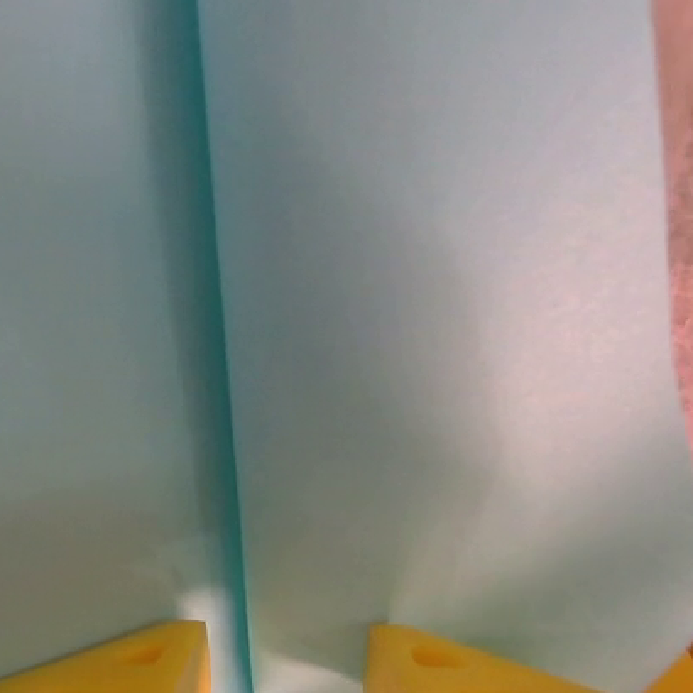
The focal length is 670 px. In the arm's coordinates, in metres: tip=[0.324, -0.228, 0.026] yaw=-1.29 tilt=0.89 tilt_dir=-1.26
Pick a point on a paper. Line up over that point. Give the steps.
Paper: at (428, 338)
Where the gripper would land: (265, 641)
Offset right in the picture: about 0.019 m
Offset up in the picture: about 0.043 m
Picture right, in the arm's axes = (cos(yaw), sin(yaw)) = (cos(-1.29), sin(-1.29)) = (0.277, -0.961)
Picture up, in the arm's axes = (-sin(yaw), cos(yaw)) = (0.961, 0.277)
Move = offset right * picture right + offset up * picture up = 0.019 * (0.277, -0.961) + 0.043 * (0.961, 0.277) = (0.047, -0.006) m
Goal = tip + move = (0.324, -0.228) + (0.047, -0.006) = (0.371, -0.234) m
Length of the move = sqrt(0.047^2 + (-0.006)^2) = 0.047 m
Lined up before the move (within 0.02 m)? 0.047 >= 0.02, so no
